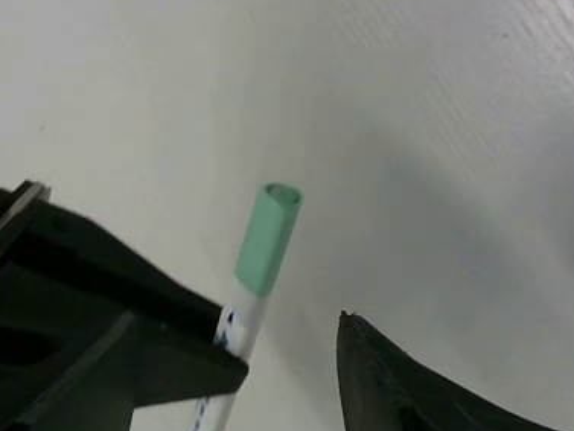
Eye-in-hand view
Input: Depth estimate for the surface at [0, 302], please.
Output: 158 mm
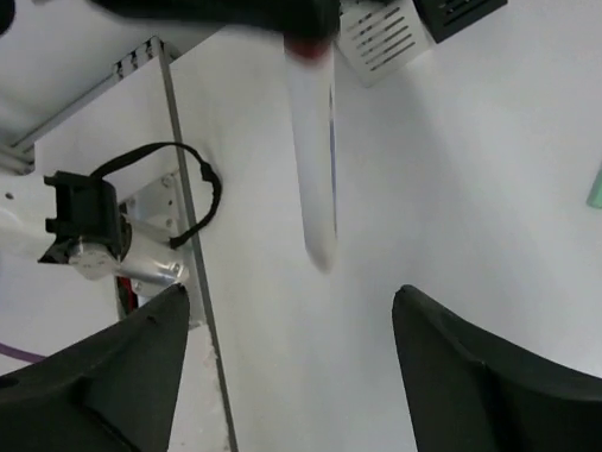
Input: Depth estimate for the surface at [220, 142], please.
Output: 572 mm
